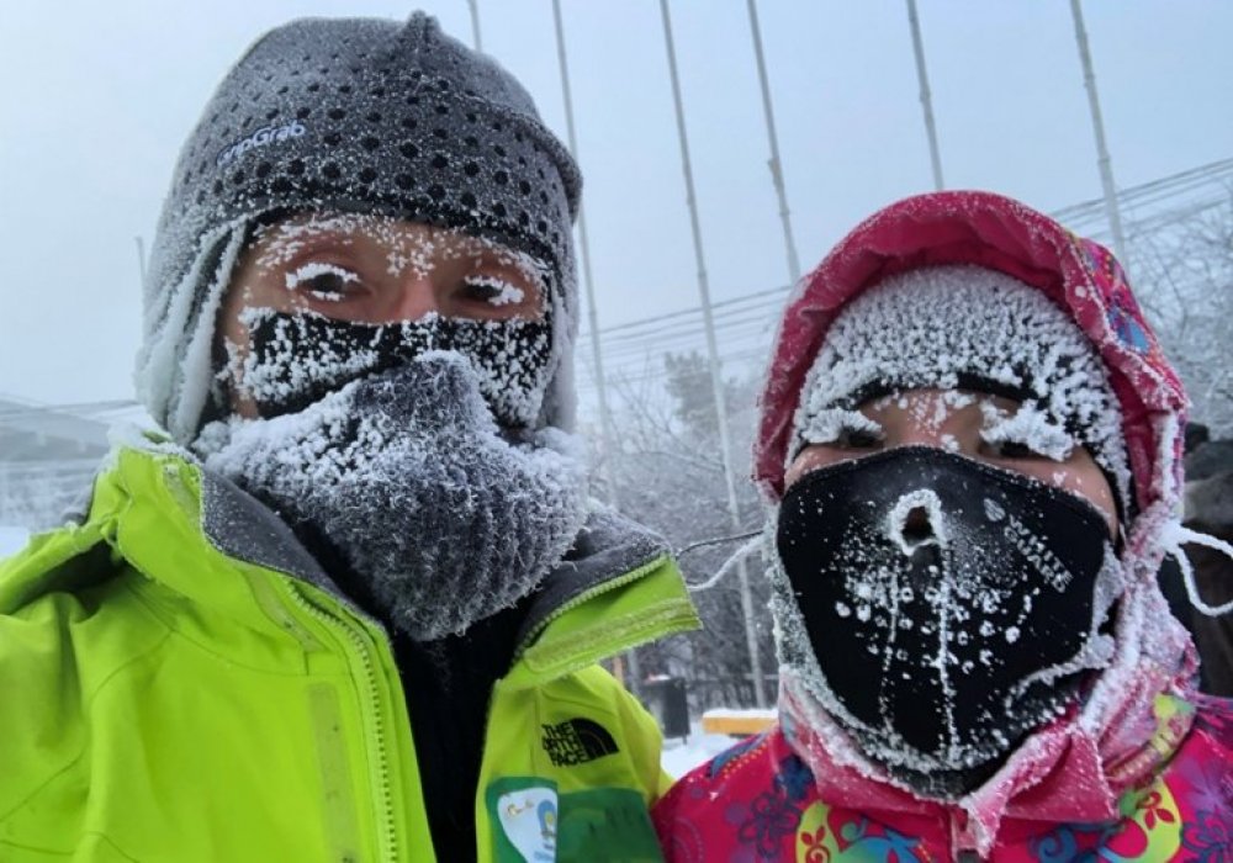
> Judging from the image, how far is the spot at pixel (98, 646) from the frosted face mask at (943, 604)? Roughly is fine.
The segment joining the spot at pixel (98, 646) and the frosted face mask at (943, 604) has a length of 31 cm.
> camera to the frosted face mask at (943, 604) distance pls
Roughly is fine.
Measured from the camera, the frosted face mask at (943, 604) is 56 cm away.
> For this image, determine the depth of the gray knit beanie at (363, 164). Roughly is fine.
The camera is separated from the gray knit beanie at (363, 164) by 61 cm.
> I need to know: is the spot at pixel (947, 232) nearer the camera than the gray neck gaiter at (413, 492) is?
no
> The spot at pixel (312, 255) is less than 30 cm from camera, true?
no
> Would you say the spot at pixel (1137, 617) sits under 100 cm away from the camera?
yes
